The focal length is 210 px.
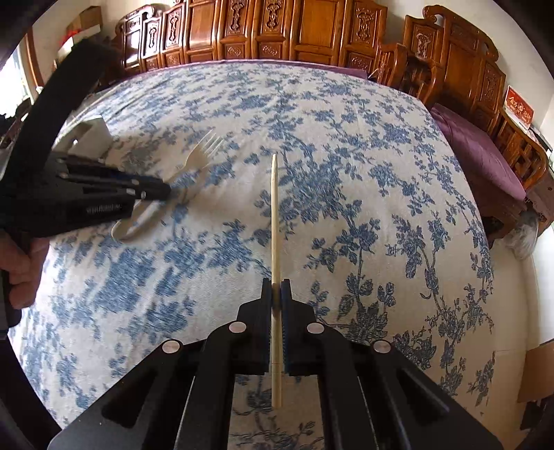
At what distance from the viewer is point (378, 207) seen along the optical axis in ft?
0.602

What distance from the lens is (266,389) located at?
0.107 metres

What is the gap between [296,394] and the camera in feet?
0.346

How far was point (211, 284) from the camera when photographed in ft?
0.475

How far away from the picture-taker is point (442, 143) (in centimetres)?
26.9

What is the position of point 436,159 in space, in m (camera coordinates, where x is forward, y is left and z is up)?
(0.237, -0.239, 0.111)

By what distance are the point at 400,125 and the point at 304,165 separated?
0.225m

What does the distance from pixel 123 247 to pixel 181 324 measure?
0.095 m

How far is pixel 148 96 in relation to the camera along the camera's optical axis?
368mm

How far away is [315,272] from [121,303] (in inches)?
6.16

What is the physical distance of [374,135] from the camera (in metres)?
0.253

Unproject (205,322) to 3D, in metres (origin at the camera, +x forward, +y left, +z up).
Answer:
(0.130, 0.048, -0.060)

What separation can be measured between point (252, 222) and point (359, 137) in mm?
190

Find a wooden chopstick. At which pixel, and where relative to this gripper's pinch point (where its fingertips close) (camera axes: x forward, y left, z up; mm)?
(275, 225), offset (24, 2, 42)

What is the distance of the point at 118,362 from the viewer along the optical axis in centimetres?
10.6

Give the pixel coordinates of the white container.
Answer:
(90, 138)

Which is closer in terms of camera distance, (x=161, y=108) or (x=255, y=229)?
(x=255, y=229)

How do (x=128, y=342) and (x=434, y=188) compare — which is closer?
(x=128, y=342)

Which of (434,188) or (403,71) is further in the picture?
(403,71)
